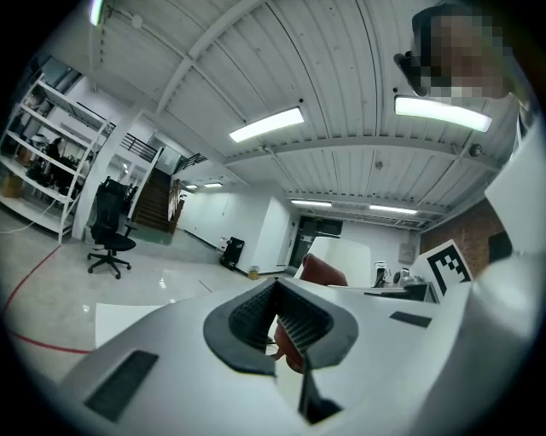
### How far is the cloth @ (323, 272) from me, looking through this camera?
0.5 feet

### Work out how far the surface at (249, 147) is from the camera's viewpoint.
8.7 feet

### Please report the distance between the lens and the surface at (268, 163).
10.1 feet

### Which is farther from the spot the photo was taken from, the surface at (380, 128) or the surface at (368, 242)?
the surface at (368, 242)

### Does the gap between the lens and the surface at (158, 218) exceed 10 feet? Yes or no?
yes

